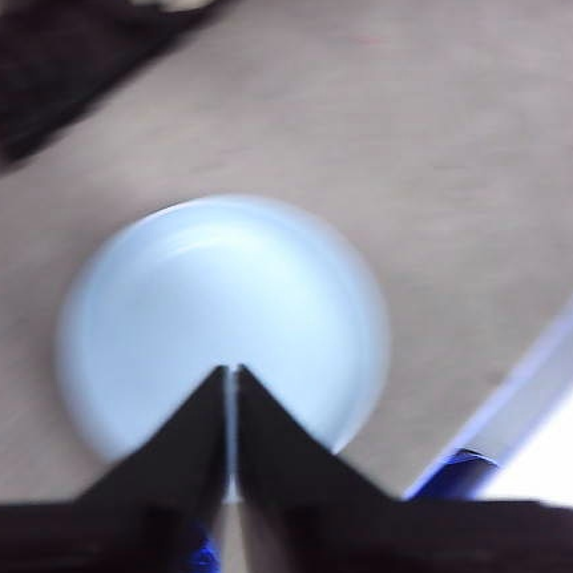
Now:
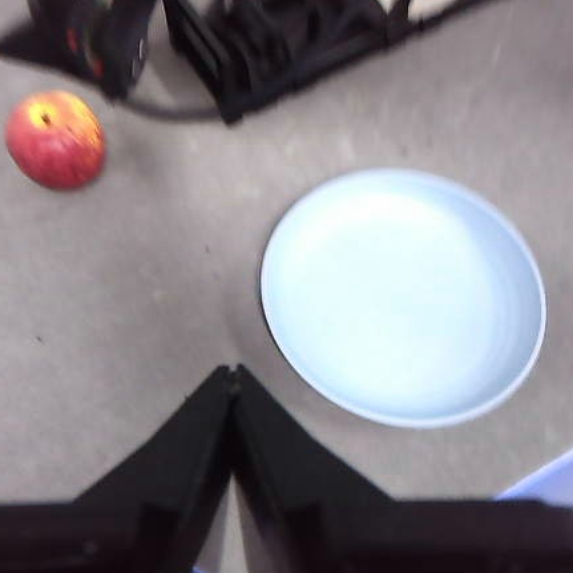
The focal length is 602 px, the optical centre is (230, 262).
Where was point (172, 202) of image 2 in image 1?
out of view
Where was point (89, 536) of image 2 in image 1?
on the gripper
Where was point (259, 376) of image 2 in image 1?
[90, 467]
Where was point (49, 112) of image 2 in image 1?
out of view
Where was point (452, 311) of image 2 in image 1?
[285, 342]
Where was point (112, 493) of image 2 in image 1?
on the gripper
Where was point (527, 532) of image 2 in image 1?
on the gripper
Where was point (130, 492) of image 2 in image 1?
on the gripper
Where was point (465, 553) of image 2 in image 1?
on the gripper
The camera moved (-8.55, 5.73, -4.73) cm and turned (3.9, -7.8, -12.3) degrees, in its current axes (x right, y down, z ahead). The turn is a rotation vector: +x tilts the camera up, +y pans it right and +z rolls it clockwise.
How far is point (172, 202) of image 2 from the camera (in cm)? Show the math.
In image 1: out of view, so can't triangulate
Estimated depth ≈ 50.7 cm
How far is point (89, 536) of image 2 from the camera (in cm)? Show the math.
In image 1: it moves with the camera, so can't triangulate
Estimated depth ≈ 5.3 cm
